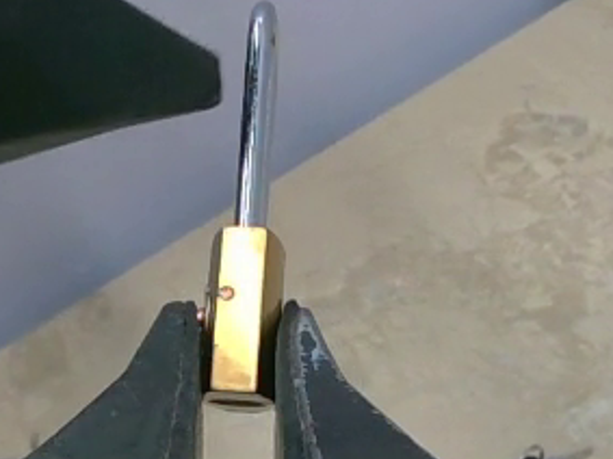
Operator: I want to know how far point x=94, y=427 is from the camera. Answer in millimetres.
Robot: 90
Operator: I want to know how far point x=107, y=366 is from the camera. Answer in millimetres.
Robot: 540
Operator: I want to know how far point x=334, y=282 is from the camera. Answer in millimetres.
Robot: 539
